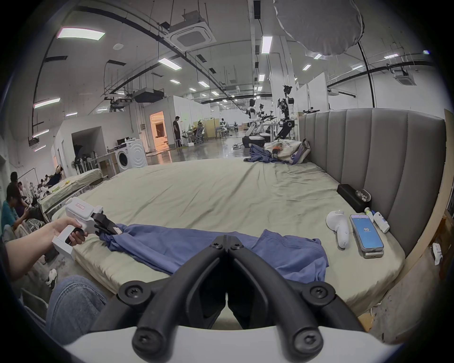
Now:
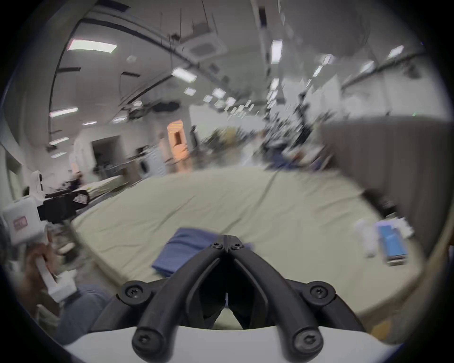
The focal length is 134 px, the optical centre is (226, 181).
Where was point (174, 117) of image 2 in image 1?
[157, 108]
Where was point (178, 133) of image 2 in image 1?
[160, 124]
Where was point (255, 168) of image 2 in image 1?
[233, 160]
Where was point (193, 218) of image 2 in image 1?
[166, 209]
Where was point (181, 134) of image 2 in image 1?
[163, 126]
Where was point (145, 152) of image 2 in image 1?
[125, 143]
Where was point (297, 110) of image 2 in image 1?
[280, 105]
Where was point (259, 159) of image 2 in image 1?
[240, 152]
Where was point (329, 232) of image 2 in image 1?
[302, 224]
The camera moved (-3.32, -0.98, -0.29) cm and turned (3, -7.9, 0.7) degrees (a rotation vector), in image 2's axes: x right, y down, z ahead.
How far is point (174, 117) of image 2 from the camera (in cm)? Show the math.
Match in image 1: (157, 108)
Lens distortion: too large to triangulate
Depth by eye ≈ 686.4 cm
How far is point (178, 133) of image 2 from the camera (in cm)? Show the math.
Match in image 1: (160, 124)
Lens distortion: too large to triangulate
Depth by eye ≈ 710.0 cm
